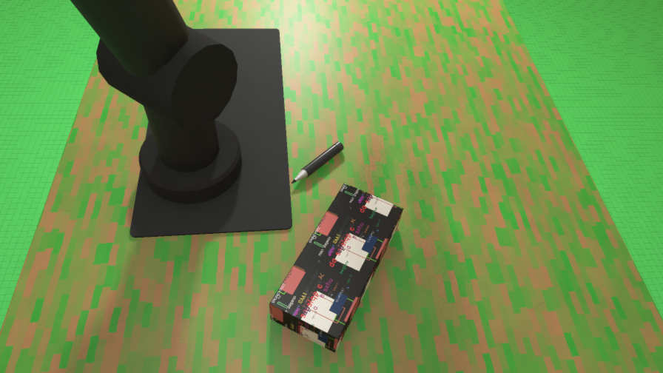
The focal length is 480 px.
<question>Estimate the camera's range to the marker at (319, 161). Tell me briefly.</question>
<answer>From where the picture was taken, the marker at (319, 161) is about 67.6 centimeters away.</answer>
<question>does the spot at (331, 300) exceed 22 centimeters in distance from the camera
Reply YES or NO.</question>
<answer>YES</answer>
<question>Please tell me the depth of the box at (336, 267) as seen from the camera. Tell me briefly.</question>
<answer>The box at (336, 267) lies at roughly 54.5 centimeters from the camera.</answer>
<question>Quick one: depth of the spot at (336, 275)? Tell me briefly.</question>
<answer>From where the picture was taken, the spot at (336, 275) is about 53.9 centimeters away.</answer>
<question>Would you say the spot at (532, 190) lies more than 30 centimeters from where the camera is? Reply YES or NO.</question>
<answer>YES</answer>
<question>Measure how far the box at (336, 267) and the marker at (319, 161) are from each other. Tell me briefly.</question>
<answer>The Euclidean distance from the box at (336, 267) to the marker at (319, 161) measures 18.3 centimeters.</answer>
